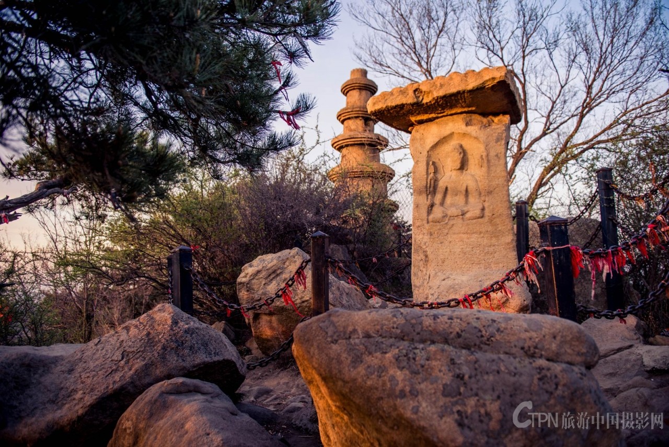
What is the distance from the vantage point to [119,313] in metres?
6.19

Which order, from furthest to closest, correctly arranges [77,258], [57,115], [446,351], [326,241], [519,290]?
[77,258] → [519,290] → [326,241] → [57,115] → [446,351]

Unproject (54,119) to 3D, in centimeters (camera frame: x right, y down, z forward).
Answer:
(-135, -50, 226)

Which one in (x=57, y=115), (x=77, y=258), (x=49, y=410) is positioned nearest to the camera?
(x=57, y=115)

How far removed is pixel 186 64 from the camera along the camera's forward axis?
2.29m

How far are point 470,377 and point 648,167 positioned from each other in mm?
6182

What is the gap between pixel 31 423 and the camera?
2898 mm

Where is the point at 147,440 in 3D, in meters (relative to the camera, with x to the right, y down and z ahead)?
(-0.93, 1.09, 2.35)

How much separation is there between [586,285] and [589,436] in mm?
5502

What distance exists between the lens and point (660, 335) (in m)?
4.73

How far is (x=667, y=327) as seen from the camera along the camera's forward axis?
5.37 meters

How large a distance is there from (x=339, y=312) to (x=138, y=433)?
130 cm

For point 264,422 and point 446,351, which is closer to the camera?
point 446,351

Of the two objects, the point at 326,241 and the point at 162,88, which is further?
the point at 326,241

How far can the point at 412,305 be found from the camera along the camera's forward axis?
361 centimetres

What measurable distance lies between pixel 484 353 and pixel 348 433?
2.17ft

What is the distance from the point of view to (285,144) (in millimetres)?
4031

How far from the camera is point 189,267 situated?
4539mm

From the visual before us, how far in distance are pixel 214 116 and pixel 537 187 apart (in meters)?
10.3

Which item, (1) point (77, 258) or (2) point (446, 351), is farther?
(1) point (77, 258)

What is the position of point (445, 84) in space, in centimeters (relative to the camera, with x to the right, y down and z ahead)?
(121, -152, 514)

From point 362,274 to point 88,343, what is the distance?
4.24 metres

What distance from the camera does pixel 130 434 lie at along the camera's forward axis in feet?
8.19
